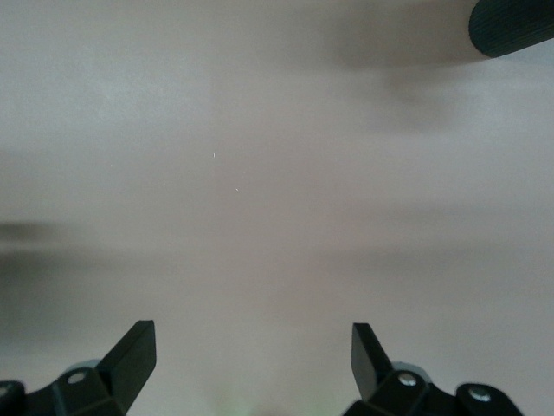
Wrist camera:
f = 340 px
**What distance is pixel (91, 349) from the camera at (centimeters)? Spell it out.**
sixty-three centimetres

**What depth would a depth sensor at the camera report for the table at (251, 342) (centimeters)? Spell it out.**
sixty-three centimetres

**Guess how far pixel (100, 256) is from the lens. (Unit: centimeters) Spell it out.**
fifty-nine centimetres

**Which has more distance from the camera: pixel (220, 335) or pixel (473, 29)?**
pixel (220, 335)

